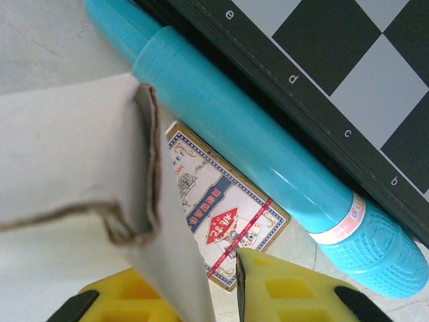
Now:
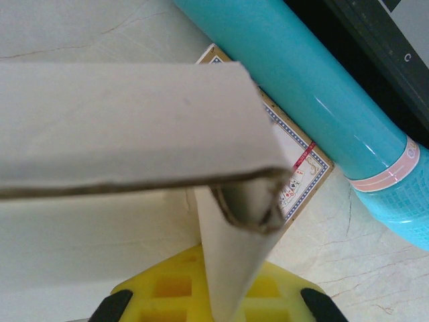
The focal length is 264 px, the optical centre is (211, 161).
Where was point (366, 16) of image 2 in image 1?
[303, 99]
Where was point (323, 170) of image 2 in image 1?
[280, 223]
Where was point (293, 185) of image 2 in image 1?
[251, 236]
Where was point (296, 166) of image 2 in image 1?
[254, 220]
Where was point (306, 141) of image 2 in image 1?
[263, 199]
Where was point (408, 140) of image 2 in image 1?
[354, 201]
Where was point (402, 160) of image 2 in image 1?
[347, 220]
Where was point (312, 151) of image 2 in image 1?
[269, 207]
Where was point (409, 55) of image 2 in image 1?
[349, 131]
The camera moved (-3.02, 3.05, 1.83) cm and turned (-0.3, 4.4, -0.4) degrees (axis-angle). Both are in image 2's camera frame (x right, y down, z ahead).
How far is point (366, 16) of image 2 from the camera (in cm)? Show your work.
Same point in image 1: (303, 99)
Lens distortion: small
Without the rotation = (303, 99) rotated by (0.3, -4.4, 0.4) degrees = (281, 100)
Parallax in x = 281 - 366 = -85 px
Pixels from centre = 281 - 211 = 70 px
Depth = (focal length * move right - pixels from centre * move ahead) / parallax = (264 * (-3.02) - 70 * 1.83) / (-85) = (-797.28 - 128.1) / (-85) = -925.38 / (-85) = 10.9 cm
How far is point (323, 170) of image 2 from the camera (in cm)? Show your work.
Same point in image 1: (280, 223)
Lens distortion: small
Without the rotation = (280, 223) rotated by (0.3, -4.4, 0.4) degrees = (258, 221)
Parallax in x = 258 - 323 = -65 px
Pixels from centre = 258 - 211 = 47 px
Depth = (focal length * move right - pixels from centre * move ahead) / parallax = (264 * (-3.02) - 47 * 1.83) / (-65) = (-797.28 - 86.01) / (-65) = -883.29 / (-65) = 13.6 cm
